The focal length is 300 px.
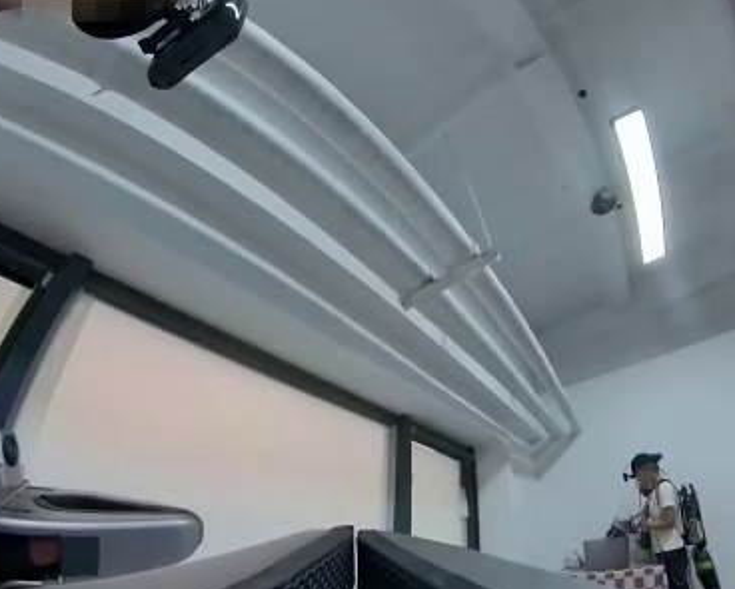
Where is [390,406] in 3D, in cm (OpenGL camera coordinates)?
(12.9, -59.9, -155.6)

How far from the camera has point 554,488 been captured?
2.189m

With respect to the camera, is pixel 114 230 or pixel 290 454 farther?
pixel 290 454

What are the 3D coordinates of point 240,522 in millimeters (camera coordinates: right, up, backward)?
(-447, -762, -794)

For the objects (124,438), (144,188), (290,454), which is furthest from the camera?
(290,454)

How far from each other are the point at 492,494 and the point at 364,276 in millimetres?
1872

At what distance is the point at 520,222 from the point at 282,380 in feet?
6.984

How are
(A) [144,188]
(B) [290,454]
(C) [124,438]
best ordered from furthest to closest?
(B) [290,454]
(A) [144,188]
(C) [124,438]

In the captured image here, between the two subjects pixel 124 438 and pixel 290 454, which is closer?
pixel 124 438

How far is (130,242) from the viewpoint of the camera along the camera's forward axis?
763 mm

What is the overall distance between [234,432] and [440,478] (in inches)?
57.96

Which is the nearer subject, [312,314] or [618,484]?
[312,314]

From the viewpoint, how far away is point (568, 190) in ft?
6.876

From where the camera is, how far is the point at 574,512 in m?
1.927

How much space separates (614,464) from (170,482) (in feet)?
10.531

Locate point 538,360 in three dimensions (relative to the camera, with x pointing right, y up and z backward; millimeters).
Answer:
(963, -328, -1553)

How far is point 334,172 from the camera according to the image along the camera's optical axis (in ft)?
3.255

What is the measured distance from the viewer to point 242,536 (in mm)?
771

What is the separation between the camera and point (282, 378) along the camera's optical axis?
1.216 meters

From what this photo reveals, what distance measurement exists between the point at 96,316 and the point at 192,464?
1.925 feet

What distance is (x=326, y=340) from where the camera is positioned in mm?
1111

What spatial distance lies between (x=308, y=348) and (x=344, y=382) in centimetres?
31.2

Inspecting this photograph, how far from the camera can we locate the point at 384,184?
0.896 m
